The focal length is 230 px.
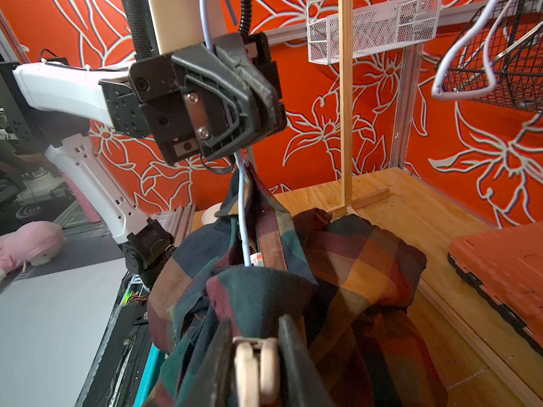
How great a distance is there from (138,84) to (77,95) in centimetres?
23.0

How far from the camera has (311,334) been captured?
0.205 metres

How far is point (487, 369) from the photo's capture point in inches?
13.17

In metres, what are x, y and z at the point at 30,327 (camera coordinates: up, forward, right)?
(-0.253, 0.472, -0.525)

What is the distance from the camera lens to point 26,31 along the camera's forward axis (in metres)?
0.508

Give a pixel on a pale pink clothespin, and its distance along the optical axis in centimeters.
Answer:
(256,367), 6.9 centimeters

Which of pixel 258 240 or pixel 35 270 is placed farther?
pixel 35 270

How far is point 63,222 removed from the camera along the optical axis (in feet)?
2.727

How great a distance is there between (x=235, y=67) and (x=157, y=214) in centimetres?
78.9

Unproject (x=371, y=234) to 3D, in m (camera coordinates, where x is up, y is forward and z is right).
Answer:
(-0.036, 0.305, 0.127)

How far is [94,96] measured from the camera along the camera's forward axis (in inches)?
10.47

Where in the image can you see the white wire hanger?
[241, 211]

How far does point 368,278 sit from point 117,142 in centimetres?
74.6

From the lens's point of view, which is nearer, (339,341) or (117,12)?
(339,341)

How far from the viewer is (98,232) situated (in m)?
0.739

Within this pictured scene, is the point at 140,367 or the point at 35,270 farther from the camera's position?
the point at 35,270

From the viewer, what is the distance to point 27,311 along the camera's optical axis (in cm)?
50.9

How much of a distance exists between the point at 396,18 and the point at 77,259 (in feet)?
3.258

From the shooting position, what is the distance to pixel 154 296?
9.89 inches
